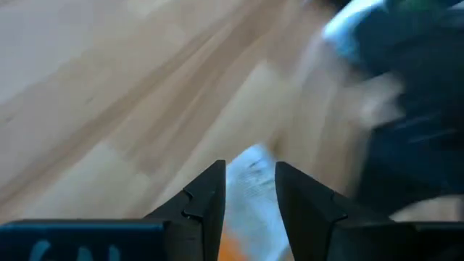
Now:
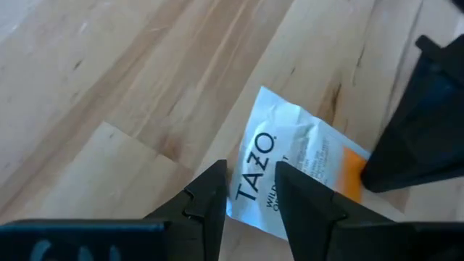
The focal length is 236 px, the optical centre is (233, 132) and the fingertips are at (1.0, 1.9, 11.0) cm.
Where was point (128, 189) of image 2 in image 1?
[111, 196]
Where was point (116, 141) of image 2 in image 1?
[108, 156]
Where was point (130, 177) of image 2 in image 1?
[114, 186]
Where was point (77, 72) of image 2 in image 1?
[87, 106]
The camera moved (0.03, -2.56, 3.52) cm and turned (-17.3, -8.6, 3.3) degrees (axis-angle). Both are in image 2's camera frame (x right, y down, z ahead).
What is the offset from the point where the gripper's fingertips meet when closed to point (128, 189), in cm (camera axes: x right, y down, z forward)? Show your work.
In image 1: (111, 196)
Lens distortion: small
Without the rotation = (111, 196) rotated by (17.3, 8.6, -3.3) degrees = (158, 127)
Shift in y = 127 - 189 = -62 px
Pixels from centre = 127 - 132 = -5 px
Depth = (focal length · move down - pixels from centre · move ahead) / shift = (236 · (-2.56) - (-5) · 3.52) / (-62) = (-604.16 - (-17.6)) / (-62) = -586.56 / (-62) = 9.5 cm
Right of the camera = (x - centre x) · depth / focal length = (128 - 233) · 9.5 / 236 = -4.2 cm
Down from the camera = (y - centre y) · depth / focal length = (189 - 132) · 9.5 / 236 = 2.3 cm
From the fingertips = (right, down, depth) - fingertips = (-4.2, 2.3, 9.5) - (1.0, 1.9, 11.0) = (-5.2, 0.4, -1.5) cm
Between the fingers? no
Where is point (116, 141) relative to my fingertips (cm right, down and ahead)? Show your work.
In image 1: (108, 156)
Lens distortion: small
Without the rotation = (108, 156) rotated by (17.3, 8.6, -3.3) degrees = (149, 91)
Shift in y = 91 - 141 = -50 px
Pixels from centre = 91 - 132 = -41 px
Depth = (focal length · move down - pixels from centre · move ahead) / shift = (236 · (-2.56) - (-41) · 3.52) / (-50) = (-604.16 - (-144.32)) / (-50) = -459.84 / (-50) = 9.2 cm
Right of the camera = (x - centre x) · depth / focal length = (116 - 233) · 9.2 / 236 = -4.6 cm
Down from the camera = (y - centre y) · depth / focal length = (141 - 132) · 9.2 / 236 = 0.4 cm
From the fingertips = (right, down, depth) - fingertips = (-4.6, 0.4, 9.2) - (1.0, 1.9, 11.0) = (-5.6, -1.5, -1.8) cm
Between the fingers? no
